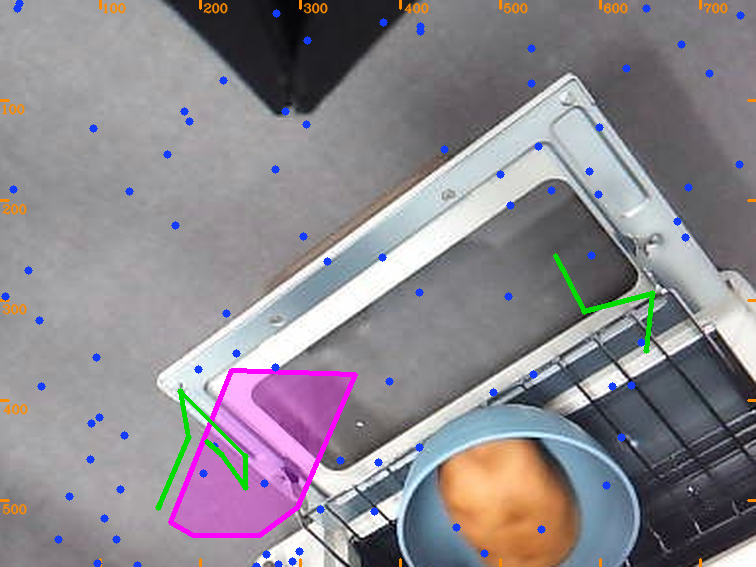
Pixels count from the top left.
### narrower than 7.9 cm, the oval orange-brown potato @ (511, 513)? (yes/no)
yes

